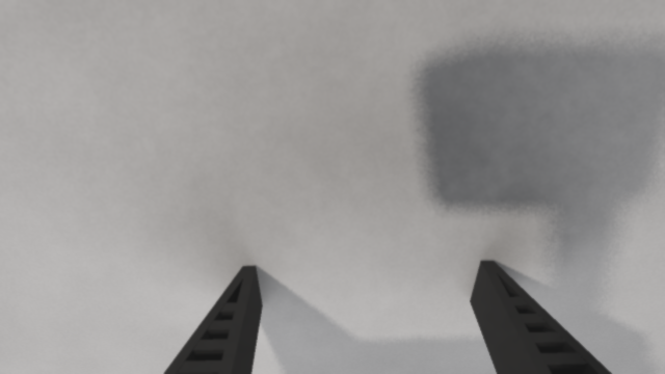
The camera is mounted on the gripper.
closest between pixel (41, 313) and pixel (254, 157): Pixel (254, 157).
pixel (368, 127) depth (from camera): 83 millimeters.
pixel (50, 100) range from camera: 78 millimeters.
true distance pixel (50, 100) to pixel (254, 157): 42 millimeters.
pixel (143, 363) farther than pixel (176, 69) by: 54 millimeters.
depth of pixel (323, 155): 87 millimeters.
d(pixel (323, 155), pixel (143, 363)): 101 millimeters.
